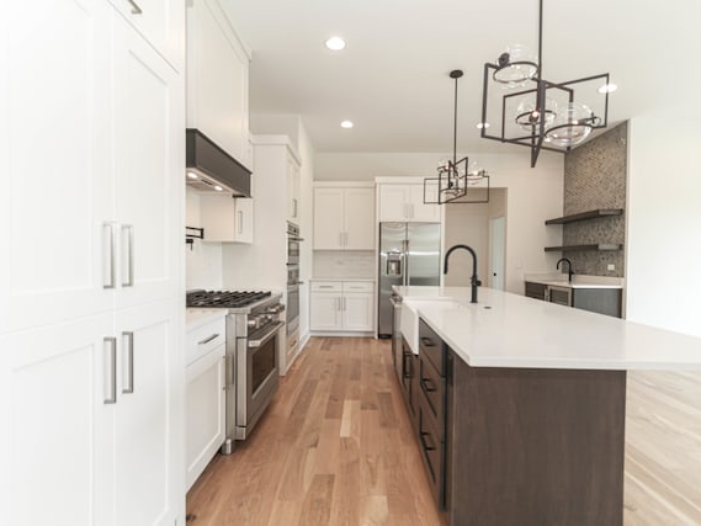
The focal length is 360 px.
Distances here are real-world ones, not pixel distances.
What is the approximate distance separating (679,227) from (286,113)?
5.16 meters

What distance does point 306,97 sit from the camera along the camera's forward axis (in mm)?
4030

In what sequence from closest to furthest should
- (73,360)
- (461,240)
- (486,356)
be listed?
(73,360), (486,356), (461,240)

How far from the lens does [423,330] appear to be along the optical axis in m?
2.07

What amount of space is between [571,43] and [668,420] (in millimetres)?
3007

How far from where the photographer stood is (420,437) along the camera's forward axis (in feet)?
6.89

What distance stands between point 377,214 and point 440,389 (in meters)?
4.03

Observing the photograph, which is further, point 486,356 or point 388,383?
point 388,383

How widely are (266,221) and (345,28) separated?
73.9 inches

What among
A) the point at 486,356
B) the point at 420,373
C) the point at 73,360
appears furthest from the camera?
the point at 420,373

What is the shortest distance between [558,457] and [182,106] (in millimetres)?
1979

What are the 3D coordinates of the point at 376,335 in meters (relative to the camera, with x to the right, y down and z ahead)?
(0.39, 1.07, 5.33)

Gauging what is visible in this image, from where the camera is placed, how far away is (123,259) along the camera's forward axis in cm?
106

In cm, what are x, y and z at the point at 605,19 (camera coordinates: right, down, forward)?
(187, -178, 259)

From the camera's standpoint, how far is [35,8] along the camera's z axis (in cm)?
79

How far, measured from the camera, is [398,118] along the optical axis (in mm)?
4591

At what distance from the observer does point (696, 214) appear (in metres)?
4.45

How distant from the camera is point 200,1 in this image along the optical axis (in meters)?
2.17

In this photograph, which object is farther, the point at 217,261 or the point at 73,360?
the point at 217,261

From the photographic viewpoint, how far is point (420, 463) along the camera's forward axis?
2080mm

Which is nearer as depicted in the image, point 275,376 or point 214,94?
point 214,94

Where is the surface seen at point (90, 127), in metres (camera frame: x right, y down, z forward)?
(-0.67, -0.35, 0.96)

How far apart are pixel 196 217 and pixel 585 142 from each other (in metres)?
5.57
